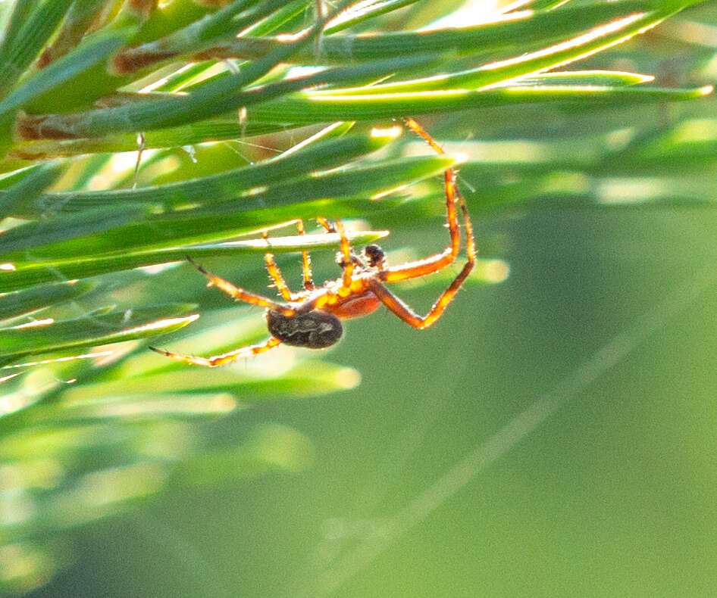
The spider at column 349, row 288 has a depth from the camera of 7.4 centimetres.
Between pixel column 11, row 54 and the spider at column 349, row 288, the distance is 3.2 centimetres.
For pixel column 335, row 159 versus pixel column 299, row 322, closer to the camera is pixel column 335, row 159.
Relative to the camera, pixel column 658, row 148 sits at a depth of 5.7 centimetres.
